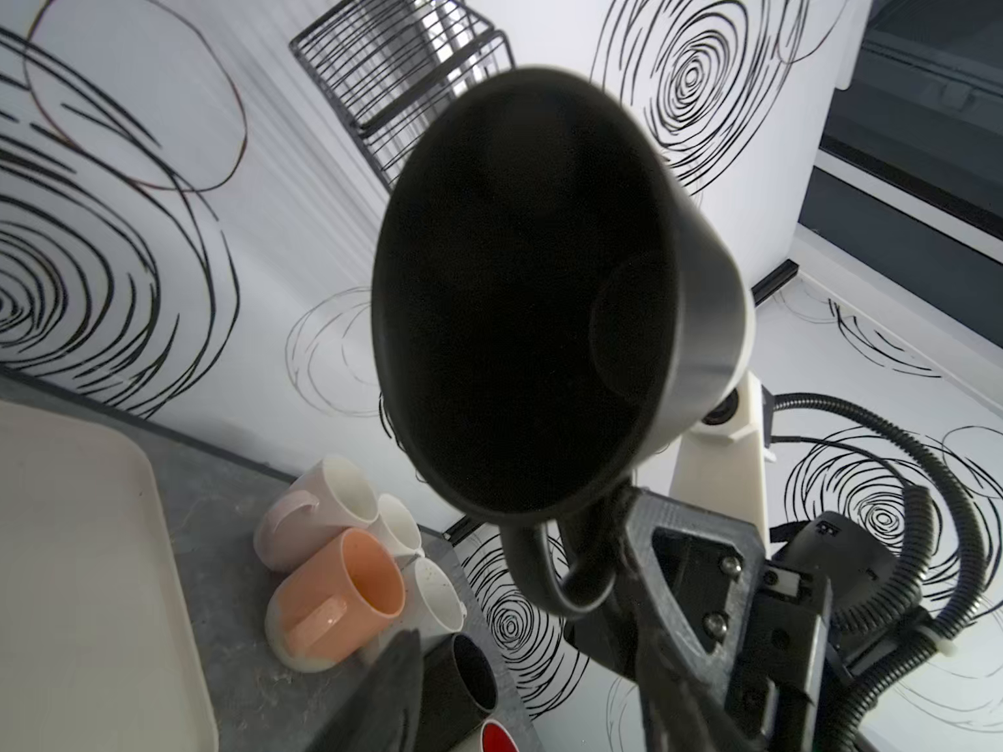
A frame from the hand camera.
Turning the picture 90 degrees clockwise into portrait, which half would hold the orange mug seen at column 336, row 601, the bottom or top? Top
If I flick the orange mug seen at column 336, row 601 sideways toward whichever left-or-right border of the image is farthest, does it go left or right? Right
